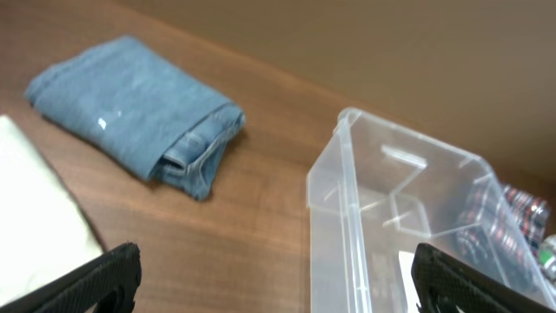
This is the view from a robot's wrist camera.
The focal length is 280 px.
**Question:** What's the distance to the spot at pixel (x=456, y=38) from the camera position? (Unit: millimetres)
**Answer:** 511 mm

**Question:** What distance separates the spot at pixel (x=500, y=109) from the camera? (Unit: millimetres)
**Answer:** 625 mm

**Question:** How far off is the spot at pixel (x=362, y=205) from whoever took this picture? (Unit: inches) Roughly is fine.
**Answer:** 19 in

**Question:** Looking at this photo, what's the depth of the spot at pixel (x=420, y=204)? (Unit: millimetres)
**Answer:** 521 mm

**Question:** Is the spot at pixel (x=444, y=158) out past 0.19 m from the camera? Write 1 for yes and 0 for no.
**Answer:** 1

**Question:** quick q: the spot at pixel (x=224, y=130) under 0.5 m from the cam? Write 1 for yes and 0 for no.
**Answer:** 1

